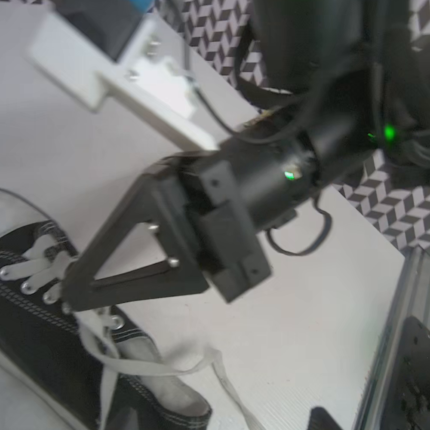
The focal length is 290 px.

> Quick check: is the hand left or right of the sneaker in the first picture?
Right.
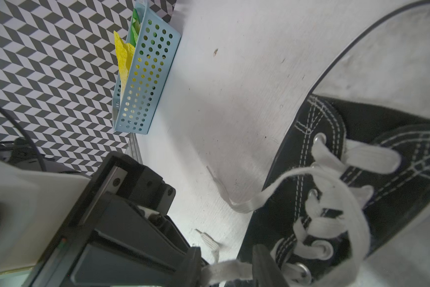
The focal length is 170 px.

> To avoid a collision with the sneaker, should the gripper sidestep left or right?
Left.
